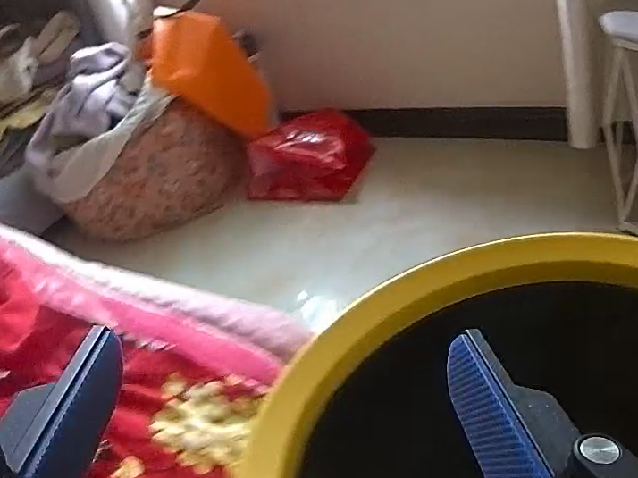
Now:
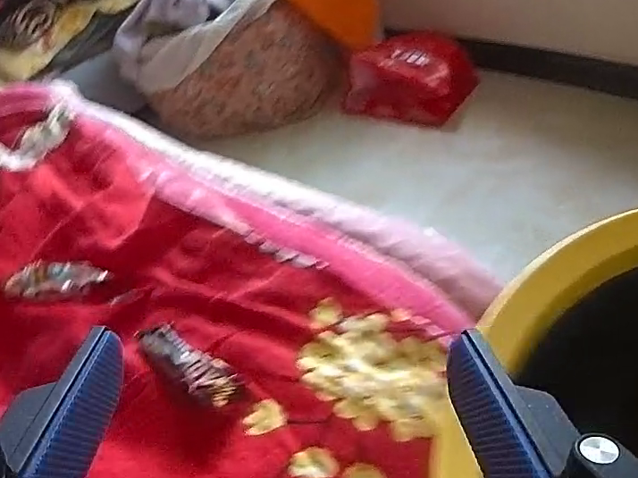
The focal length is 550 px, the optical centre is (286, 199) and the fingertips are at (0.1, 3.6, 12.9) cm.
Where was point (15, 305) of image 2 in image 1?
out of view
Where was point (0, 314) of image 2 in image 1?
out of view
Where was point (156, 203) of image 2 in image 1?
[44, 311]
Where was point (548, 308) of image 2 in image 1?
[353, 351]
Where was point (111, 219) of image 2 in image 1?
[10, 327]
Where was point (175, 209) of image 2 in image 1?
[59, 314]
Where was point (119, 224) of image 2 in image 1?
[16, 331]
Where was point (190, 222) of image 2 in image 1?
[71, 324]
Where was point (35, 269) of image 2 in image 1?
out of view
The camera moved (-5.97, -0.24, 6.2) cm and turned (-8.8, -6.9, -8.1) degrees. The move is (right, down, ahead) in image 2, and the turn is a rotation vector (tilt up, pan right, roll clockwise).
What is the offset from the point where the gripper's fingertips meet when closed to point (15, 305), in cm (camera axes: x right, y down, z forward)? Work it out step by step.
Match in image 1: out of view, so can't triangulate
Depth ≈ 30.5 cm
Right of the camera ≈ -16.7 cm
Down from the camera ≈ 6.5 cm
Offset = (right, down, depth) - fingertips = (-16.7, 6.5, 30.5) - (0.1, 3.6, 12.9) = (-16.8, 2.9, 17.6) cm
Between the fingers? no
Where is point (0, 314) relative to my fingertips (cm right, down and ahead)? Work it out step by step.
Match in image 1: out of view, so can't triangulate
Depth ≈ 30.9 cm
Right of the camera ≈ -18.1 cm
Down from the camera ≈ 7.3 cm
Offset = (right, down, depth) - fingertips = (-18.1, 7.3, 30.9) - (0.1, 3.6, 12.9) = (-18.2, 3.7, 18.0) cm
Between the fingers? no
